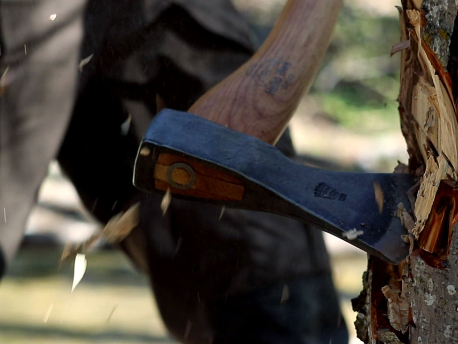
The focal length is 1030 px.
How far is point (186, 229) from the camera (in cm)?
88.8
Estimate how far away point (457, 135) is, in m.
0.544
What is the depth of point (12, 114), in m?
0.882
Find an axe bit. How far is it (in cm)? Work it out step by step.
Position in the image: (271, 182)
Opposite edges: (141, 144), (407, 231)
Size in pixels = √((407 - 141)² + (231 - 144)²) = 280 px
True size ≈ 17.0 cm
Distance = focal length · true size / size in pixels = 1030 · 17.0 / 280 = 62.5 cm
